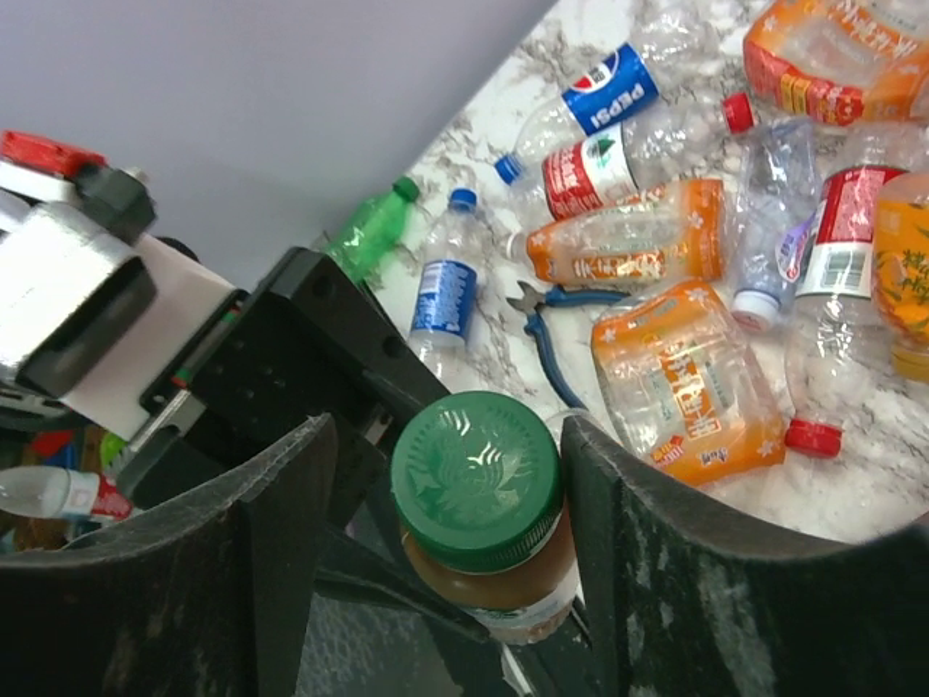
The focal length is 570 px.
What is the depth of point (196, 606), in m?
0.075
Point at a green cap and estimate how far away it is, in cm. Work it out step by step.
Position in the image: (475, 472)
Endpoints: (461, 394), (491, 570)
Size in pixels = √((491 − 461)² + (570 − 394)²) = 179 px
Actual size ≈ 4.0 cm
Distance = focal length × actual size / size in pixels = 570 × 4.0 / 179 = 12.7 cm
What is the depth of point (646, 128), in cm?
50.3
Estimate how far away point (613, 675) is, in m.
0.098
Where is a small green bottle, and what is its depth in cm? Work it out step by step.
Position in the image: (372, 231)
Endpoints: (357, 208), (396, 243)
Size in pixels = √((396 − 357)² + (243 − 208)²) = 52 px
Actual size ≈ 6.4 cm
Distance = focal length × actual size / size in pixels = 570 × 6.4 / 52 = 70.2 cm
